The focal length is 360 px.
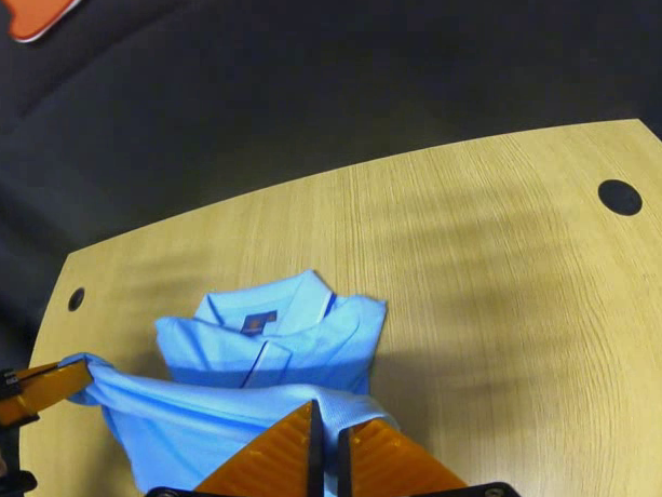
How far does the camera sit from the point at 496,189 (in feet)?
1.106

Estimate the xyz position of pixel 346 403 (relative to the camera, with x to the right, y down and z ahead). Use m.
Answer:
(0.007, 0.074, 0.134)

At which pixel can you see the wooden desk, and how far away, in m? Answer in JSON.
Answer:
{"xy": [548, 311], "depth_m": 0.242}

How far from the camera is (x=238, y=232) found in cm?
43.0

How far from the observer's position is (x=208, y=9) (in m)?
0.201

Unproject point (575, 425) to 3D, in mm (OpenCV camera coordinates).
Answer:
(182, 146, 176)

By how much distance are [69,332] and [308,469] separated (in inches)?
21.54

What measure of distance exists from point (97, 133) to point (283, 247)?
0.908 ft

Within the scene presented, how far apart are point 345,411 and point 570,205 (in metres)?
0.317

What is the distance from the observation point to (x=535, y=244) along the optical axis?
0.283 m

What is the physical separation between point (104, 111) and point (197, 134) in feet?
0.376

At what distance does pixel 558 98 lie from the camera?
284 millimetres

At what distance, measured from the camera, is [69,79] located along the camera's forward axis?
0.774 feet

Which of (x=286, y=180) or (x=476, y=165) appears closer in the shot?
(x=476, y=165)

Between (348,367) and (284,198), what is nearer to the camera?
(348,367)

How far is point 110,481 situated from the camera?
0.245 metres

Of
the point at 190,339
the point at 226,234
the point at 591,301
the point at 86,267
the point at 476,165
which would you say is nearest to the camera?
the point at 591,301

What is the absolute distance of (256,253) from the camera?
0.396 m
